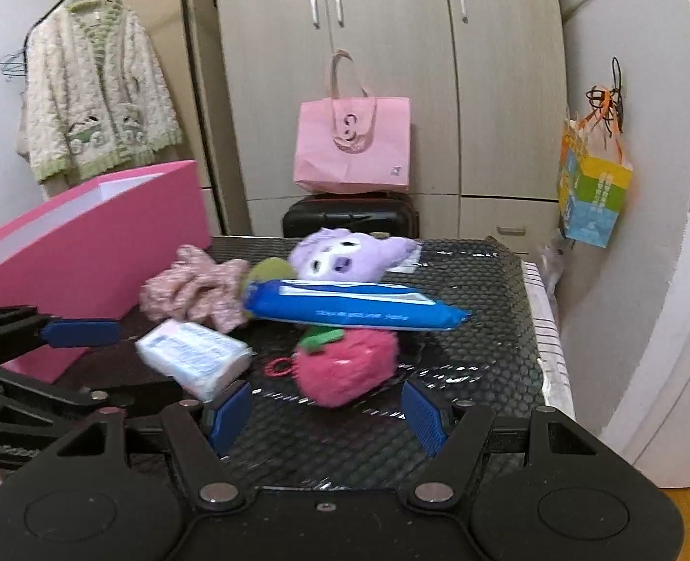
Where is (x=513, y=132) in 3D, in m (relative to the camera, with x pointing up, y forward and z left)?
(0.440, 0.932, -0.499)

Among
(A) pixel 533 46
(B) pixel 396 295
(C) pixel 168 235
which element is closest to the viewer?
(B) pixel 396 295

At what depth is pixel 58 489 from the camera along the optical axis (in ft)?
0.136

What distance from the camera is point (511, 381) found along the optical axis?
204mm

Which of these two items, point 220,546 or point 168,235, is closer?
point 220,546

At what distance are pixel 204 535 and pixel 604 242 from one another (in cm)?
83.4

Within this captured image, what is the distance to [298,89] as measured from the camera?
983 millimetres

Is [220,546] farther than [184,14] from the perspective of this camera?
No

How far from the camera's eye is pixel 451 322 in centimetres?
20.7

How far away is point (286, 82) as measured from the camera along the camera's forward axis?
97.8cm

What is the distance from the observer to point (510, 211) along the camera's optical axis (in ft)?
3.445

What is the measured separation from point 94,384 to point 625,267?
858mm

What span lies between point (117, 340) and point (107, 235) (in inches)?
4.69

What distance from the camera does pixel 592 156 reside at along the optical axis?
0.552 meters

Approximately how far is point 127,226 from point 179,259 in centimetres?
6.6

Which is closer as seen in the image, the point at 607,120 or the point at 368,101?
the point at 607,120

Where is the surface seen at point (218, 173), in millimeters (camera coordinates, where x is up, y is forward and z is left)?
(413, 1295, 475)

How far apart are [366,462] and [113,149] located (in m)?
1.170

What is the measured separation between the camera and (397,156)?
0.902 meters

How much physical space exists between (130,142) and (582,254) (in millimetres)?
1412

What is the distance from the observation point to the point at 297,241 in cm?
41.6

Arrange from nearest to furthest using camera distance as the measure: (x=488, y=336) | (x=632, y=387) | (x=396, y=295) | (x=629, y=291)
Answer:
(x=396, y=295)
(x=488, y=336)
(x=632, y=387)
(x=629, y=291)

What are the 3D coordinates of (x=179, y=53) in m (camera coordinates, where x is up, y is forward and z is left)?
(0.851, 1.049, 0.587)
